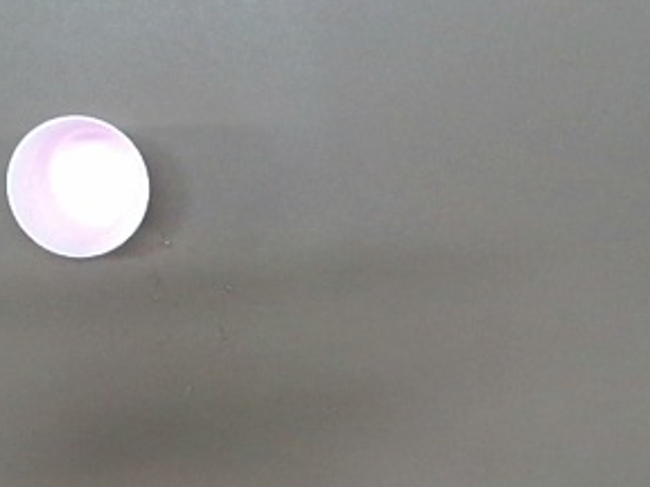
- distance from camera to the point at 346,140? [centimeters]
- 57.0 centimeters
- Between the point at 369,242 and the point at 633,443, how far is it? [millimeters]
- 249 millimeters
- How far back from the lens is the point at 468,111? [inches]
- 22.7 inches
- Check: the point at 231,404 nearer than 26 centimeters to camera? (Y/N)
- N
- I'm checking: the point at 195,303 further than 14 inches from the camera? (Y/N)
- Y
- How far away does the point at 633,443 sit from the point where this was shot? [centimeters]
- 63.8 centimeters
